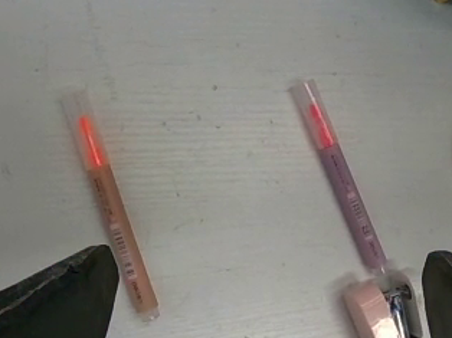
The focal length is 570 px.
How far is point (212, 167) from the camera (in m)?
0.305
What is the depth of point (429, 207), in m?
0.351
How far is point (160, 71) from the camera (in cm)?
29.7
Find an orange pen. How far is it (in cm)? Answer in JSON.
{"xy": [75, 102], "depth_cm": 28.1}
